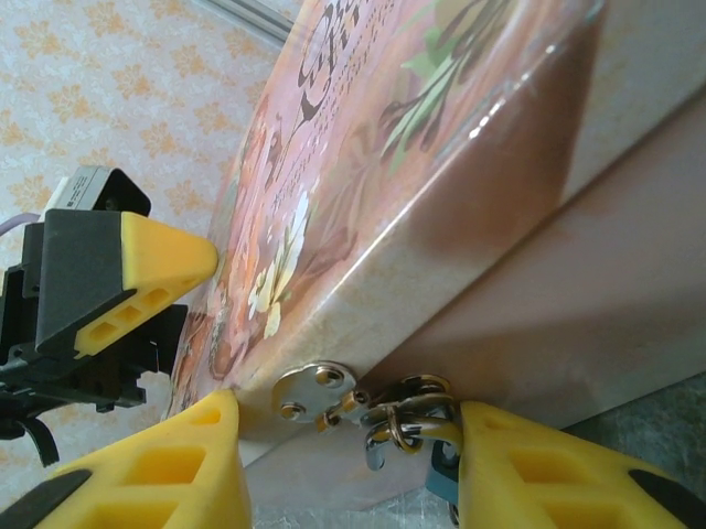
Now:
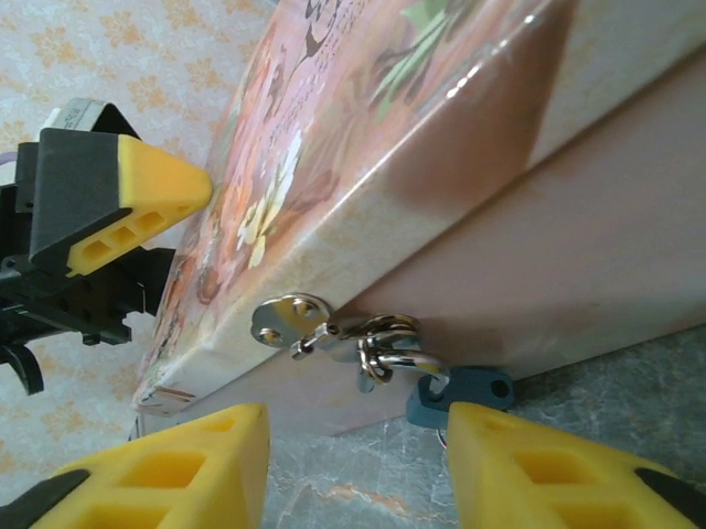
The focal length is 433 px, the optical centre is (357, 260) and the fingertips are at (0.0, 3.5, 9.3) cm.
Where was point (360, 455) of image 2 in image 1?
[378, 518]
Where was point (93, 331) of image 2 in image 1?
[105, 401]
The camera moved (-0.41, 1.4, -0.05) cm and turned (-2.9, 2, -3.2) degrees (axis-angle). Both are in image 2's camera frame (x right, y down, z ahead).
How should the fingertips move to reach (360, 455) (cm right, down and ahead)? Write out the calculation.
Match in image 1: (378, 518)
Lens distortion: small
With the camera's turn undone = (378, 518) rotated by (2.9, -2, 3.2) degrees = (349, 489)
Shift in y = 489 − 455 = 34 px
Pixels from centre = 489 − 260 = 229 px
Depth = (focal length × move down − pixels from centre × move ahead) / shift = (433 × 1.4 − 229 × (-0.05)) / 34 = (606.2 − (-11.45)) / 34 = 617.65 / 34 = 18.2 cm
Right of the camera = (x − centre x) × depth / focal length = (360 − 357) × 18.2 / 433 = 0.1 cm
Down from the camera = (y − centre y) × depth / focal length = (455 − 260) × 18.2 / 433 = 8.2 cm
From the fingertips = (right, down, depth) − fingertips = (0.1, 8.2, 18.2) − (0.0, 3.5, 9.3) = (0.1, 4.7, 8.9) cm
Would closing now pinch that exact spot? no
